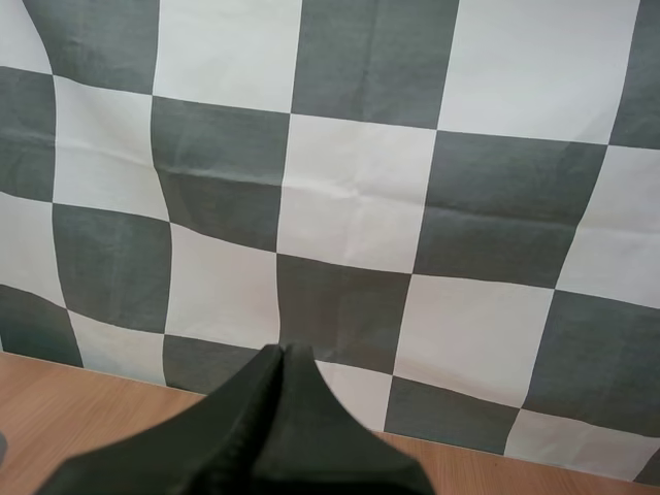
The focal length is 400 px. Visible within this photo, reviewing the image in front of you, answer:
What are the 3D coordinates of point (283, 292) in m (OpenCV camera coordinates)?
(-0.060, 0.050, 0.490)

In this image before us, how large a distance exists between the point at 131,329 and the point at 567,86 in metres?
0.588

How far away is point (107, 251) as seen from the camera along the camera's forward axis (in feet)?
1.711

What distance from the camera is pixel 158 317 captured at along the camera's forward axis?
21.17 inches

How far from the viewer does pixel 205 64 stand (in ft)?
1.396

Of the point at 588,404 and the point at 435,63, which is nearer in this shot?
the point at 435,63

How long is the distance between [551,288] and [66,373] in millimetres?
635

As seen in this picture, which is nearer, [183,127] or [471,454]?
[183,127]

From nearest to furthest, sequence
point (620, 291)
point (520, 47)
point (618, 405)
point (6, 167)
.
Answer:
point (520, 47) < point (620, 291) < point (618, 405) < point (6, 167)

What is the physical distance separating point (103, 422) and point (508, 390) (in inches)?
19.44

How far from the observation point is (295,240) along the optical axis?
1.493 ft

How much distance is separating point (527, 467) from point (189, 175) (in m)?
0.547

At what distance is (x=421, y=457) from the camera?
49.4 centimetres

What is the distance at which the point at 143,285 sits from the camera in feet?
1.740

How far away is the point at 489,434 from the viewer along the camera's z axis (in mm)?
505

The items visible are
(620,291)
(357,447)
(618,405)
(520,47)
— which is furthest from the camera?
(618,405)

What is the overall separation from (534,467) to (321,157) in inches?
18.29

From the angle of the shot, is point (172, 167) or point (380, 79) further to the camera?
point (172, 167)

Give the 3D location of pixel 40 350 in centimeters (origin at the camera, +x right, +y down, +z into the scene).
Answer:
(-44.3, 14.9, 60.0)

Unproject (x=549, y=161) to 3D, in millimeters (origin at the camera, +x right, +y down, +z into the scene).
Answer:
(210, -88, 385)

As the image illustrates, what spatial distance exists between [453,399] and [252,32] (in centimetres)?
48.4

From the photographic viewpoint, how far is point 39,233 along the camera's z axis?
52.5cm

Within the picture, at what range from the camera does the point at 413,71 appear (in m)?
0.397
